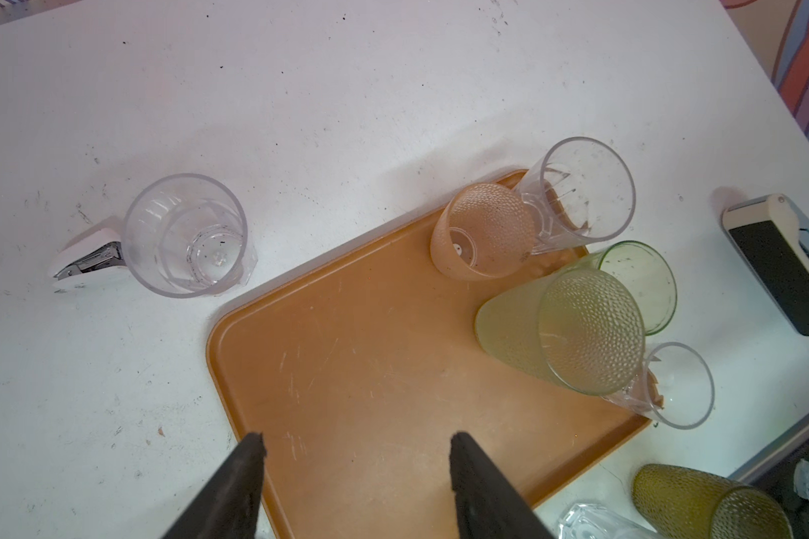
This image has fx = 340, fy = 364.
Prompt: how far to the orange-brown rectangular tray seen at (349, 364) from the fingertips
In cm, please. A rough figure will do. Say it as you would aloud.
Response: Twenty-two centimetres

